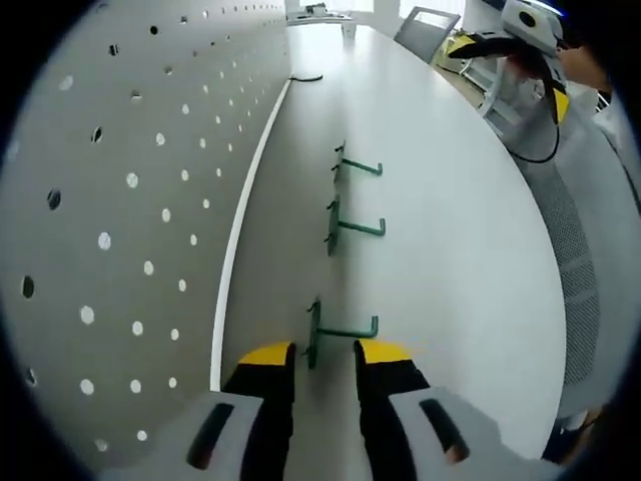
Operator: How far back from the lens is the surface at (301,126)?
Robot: The depth is 8.6 inches.
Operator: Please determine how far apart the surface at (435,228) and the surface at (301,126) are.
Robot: It comes to 7.1 inches.
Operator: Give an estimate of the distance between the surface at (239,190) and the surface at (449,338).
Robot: Roughly 7.7 inches in a straight line.
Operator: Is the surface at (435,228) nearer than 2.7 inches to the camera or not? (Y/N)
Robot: N.
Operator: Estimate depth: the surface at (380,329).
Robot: Around 5.0 inches.
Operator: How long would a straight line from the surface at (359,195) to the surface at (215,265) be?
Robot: 4.8 inches
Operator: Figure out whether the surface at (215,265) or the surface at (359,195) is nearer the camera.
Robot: Going with the surface at (215,265).
